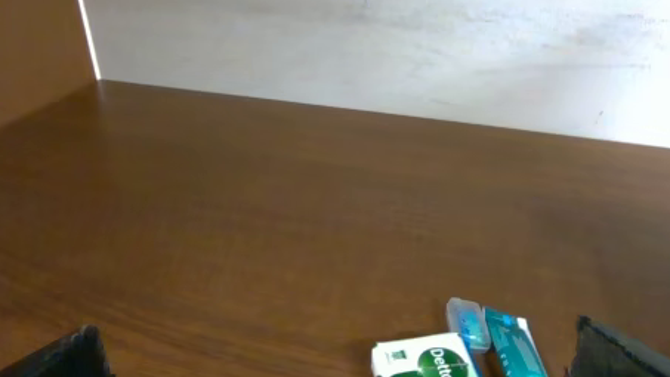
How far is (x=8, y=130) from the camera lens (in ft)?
1.981

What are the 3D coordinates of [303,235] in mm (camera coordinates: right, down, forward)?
(-26, 41, 416)

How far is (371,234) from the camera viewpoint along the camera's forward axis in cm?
41.7

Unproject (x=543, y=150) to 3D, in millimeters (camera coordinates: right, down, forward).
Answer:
(244, -45, 554)

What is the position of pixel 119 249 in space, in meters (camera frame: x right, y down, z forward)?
(-0.179, 0.050, 0.401)

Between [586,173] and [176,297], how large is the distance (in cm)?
42.4

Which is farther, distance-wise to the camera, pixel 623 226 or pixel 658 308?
pixel 623 226

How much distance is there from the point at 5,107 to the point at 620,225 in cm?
72.2

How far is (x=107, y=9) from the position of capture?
710mm

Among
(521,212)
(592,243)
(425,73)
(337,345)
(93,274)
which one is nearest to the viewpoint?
(337,345)

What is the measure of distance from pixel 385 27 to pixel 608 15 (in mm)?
252

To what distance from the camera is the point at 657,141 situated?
0.563 m

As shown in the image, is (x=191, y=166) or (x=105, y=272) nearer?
(x=105, y=272)

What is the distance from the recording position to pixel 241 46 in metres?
0.672

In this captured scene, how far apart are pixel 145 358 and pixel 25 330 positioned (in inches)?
3.61

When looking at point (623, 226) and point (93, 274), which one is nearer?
point (93, 274)

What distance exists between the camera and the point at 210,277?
372 millimetres

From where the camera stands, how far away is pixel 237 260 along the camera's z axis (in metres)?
0.387

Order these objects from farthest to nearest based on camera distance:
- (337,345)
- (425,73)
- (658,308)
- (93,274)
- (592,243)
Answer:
(425,73), (592,243), (93,274), (658,308), (337,345)

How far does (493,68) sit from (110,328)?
19.39 inches

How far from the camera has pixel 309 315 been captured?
33.7 centimetres

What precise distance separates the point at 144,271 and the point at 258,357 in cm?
12.9

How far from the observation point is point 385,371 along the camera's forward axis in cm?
26.4
